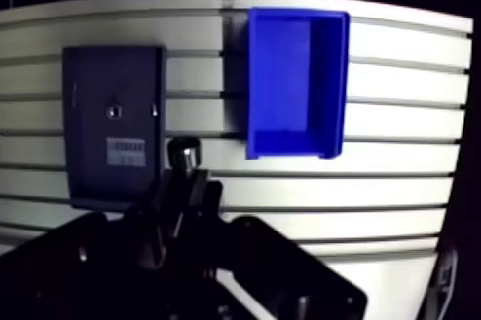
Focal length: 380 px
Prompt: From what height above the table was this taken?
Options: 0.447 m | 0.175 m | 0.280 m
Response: 0.447 m

